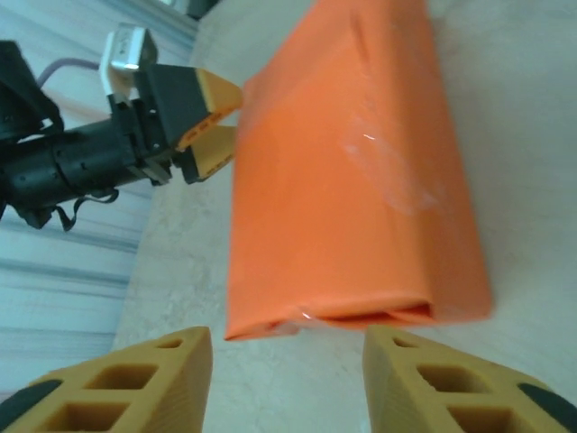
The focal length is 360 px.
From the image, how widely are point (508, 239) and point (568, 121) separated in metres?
0.064

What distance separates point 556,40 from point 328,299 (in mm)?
182

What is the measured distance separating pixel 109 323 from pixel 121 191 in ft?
0.863

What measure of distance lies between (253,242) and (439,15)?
20.7 centimetres

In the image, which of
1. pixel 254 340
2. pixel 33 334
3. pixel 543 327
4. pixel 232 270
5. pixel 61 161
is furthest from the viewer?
pixel 33 334

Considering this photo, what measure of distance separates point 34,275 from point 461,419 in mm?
748

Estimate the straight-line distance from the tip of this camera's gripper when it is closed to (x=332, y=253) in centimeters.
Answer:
8.3

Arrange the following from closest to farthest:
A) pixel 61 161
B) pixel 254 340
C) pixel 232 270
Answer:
pixel 232 270 → pixel 61 161 → pixel 254 340

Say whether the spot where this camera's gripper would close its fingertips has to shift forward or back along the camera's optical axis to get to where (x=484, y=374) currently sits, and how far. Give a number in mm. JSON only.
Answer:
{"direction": "back", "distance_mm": 27}

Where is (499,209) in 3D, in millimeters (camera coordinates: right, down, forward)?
(114, -2, 189)

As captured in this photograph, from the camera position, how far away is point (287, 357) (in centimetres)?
28.8

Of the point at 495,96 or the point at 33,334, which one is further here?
the point at 33,334

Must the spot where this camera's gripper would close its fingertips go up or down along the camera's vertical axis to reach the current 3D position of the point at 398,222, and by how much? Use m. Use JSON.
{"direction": "up", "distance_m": 0.030}

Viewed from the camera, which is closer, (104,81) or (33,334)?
(104,81)

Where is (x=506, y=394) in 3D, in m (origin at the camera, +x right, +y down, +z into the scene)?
(0.038, 0.031, 0.060)

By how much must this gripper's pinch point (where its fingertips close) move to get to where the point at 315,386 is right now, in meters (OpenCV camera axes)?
(0.021, 0.091, 0.163)

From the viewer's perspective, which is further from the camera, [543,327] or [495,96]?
[495,96]

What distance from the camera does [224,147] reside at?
1.172 ft

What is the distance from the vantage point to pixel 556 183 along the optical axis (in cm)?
17.1

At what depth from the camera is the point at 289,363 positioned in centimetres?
28.4

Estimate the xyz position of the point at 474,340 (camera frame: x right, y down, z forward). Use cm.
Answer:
(9.8, 6.5, 18.3)

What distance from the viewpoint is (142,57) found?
0.303 m

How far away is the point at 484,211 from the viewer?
194 millimetres

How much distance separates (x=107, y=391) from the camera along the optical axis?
6.2 cm

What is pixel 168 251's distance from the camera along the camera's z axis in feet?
1.837

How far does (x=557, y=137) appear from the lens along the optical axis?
175 millimetres

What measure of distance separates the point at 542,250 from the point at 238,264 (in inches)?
6.78
